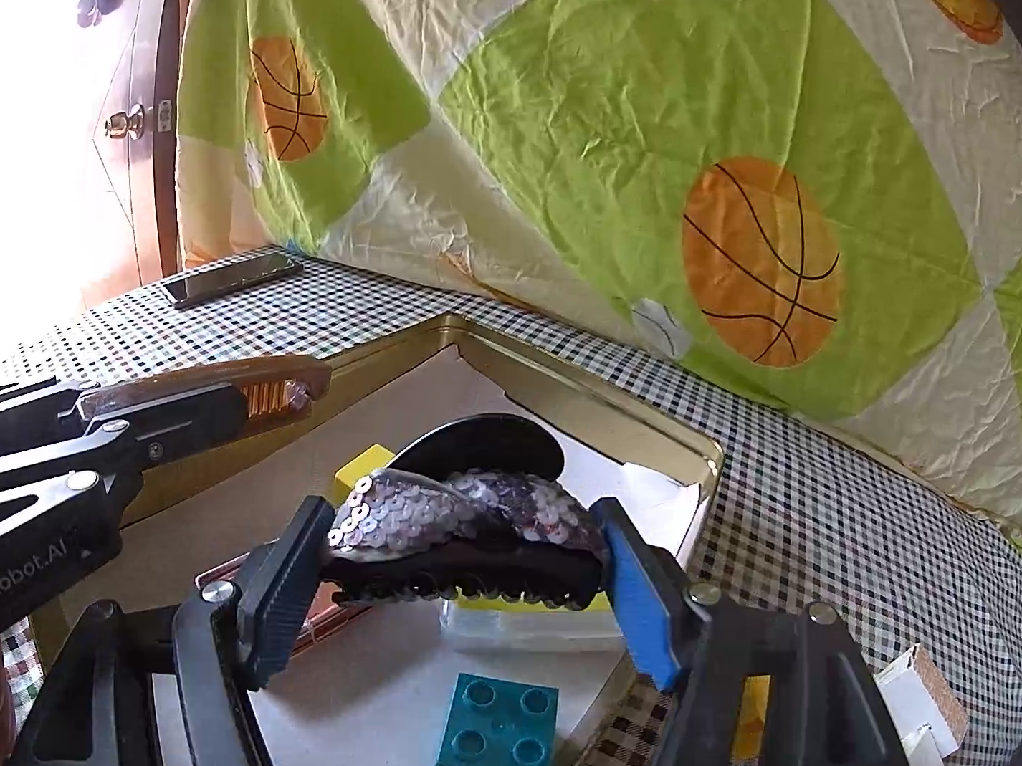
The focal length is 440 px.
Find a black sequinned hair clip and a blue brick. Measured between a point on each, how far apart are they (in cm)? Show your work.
Black sequinned hair clip: at (471, 513), depth ~ 9.7 cm
Blue brick: at (499, 723), depth ~ 9.3 cm
Offset across the image ~ 6.2 cm
Depth offset = 9.7 - 9.3 = 0.4 cm
Straight-line distance = sqrt(offset across the image**2 + depth offset**2) = sqrt(6.2**2 + 0.4**2) = 6.2 cm
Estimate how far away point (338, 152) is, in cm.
41.2
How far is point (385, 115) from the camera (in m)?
0.376
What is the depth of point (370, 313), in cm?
39.8
